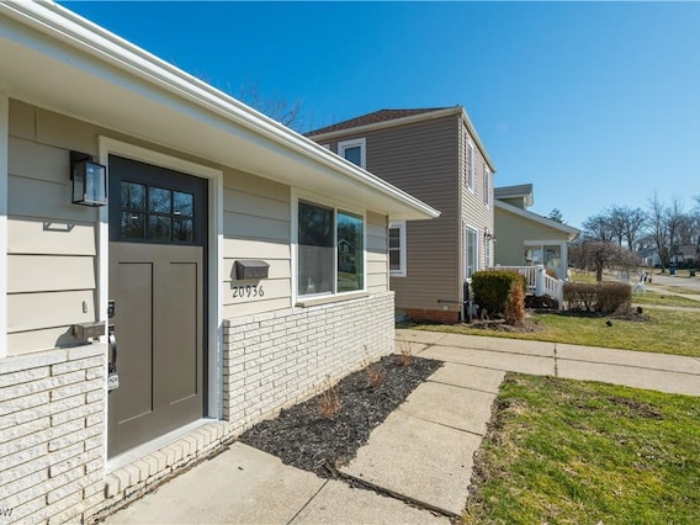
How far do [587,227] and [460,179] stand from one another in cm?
5849

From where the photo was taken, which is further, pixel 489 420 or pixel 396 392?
pixel 396 392

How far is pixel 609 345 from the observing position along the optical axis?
24.8 ft

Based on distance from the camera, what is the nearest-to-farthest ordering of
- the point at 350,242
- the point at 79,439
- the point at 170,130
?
the point at 79,439
the point at 170,130
the point at 350,242

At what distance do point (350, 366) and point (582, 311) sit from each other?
1029cm

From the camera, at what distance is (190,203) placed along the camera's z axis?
3.10 m

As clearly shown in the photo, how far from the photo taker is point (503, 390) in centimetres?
484

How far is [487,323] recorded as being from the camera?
9.93m

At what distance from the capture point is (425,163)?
1070cm

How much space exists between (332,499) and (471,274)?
10414mm

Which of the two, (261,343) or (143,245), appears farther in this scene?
(261,343)

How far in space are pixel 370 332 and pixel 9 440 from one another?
4657mm

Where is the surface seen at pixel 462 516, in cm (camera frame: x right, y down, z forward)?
(74, 167, 234)

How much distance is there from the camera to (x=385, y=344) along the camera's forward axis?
21.2 ft

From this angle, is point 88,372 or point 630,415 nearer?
point 88,372

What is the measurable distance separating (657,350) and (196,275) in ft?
28.6

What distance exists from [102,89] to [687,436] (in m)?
5.61

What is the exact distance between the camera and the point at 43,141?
206cm

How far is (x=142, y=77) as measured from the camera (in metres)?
1.90

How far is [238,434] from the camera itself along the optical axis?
331 centimetres

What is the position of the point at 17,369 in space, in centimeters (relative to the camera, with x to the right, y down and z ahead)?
(-180, 58, 185)

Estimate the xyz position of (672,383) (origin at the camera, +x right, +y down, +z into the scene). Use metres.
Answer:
(4.66, 1.76, 5.27)

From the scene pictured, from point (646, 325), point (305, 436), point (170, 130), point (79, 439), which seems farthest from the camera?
point (646, 325)
